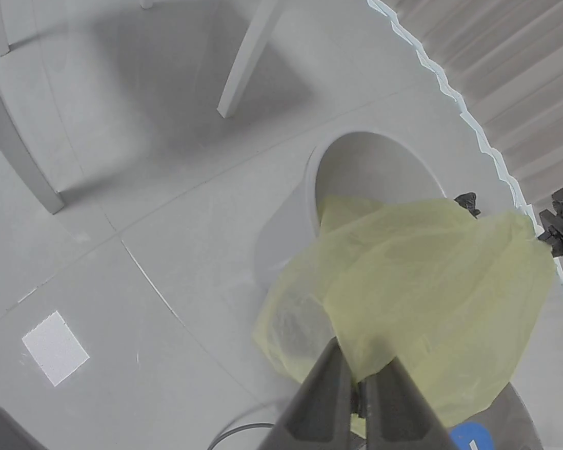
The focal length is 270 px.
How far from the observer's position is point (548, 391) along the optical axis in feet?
2.221

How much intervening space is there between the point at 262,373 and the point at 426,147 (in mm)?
818

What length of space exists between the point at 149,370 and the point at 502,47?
1605 millimetres

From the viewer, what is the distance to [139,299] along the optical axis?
360 millimetres

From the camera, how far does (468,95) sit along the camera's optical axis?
1.028 m

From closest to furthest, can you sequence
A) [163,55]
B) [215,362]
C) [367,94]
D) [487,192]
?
1. [215,362]
2. [163,55]
3. [367,94]
4. [487,192]

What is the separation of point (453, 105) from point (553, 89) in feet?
1.677

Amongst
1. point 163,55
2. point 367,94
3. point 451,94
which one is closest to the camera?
point 163,55

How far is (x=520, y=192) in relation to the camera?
1.043 meters

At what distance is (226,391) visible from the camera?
0.361 m

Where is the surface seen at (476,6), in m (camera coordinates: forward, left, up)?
(0.758, -0.846, 1.029)

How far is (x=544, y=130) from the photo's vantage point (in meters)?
0.804

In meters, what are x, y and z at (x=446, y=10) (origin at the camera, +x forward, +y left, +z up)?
(0.870, -0.750, 1.061)

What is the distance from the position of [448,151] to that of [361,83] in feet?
1.462

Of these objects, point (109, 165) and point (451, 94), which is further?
point (451, 94)

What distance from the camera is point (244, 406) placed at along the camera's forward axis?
361 millimetres

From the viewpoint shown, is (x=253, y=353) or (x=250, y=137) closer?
(x=253, y=353)

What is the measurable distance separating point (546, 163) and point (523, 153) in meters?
0.131

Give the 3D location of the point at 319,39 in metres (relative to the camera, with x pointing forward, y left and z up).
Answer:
(0.725, -0.093, 0.591)

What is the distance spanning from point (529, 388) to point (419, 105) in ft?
3.976

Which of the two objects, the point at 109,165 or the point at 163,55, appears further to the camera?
the point at 163,55

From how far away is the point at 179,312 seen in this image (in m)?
0.375

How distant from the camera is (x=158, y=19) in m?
0.501
